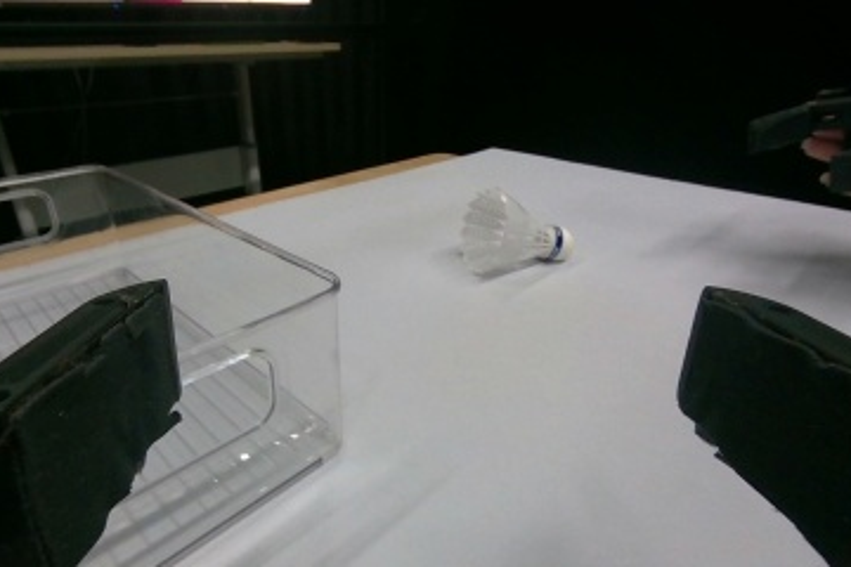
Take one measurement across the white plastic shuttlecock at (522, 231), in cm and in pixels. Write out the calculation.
True size ≈ 8.2 cm
Edges: (462, 231), (568, 231)
Size in the image = 568 - 462 = 106 px
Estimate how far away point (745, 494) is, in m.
0.20
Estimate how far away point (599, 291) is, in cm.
34.8
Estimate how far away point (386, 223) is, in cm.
46.9
